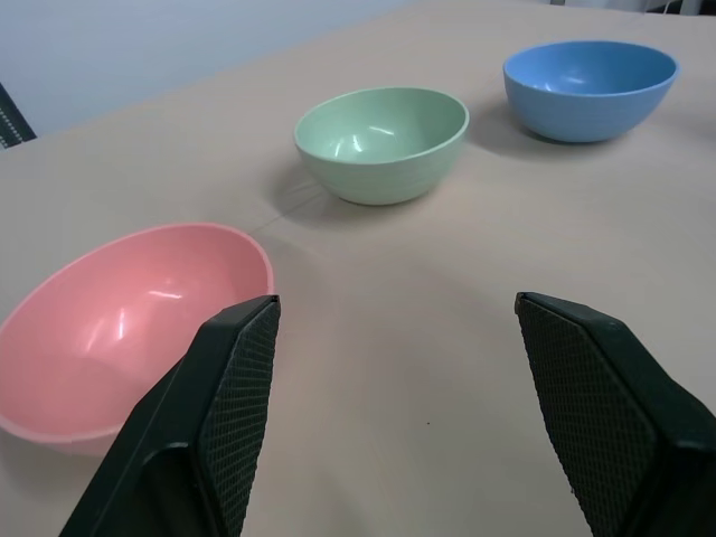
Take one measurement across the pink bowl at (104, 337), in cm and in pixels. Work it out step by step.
Actual span ≈ 13.8 cm
Edges: (6, 430), (222, 226)
Span in pixels = sqrt((222 - 6)^2 + (430 - 226)^2) = 297 px
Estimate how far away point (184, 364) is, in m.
0.07
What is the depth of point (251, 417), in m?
0.08
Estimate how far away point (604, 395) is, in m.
0.07
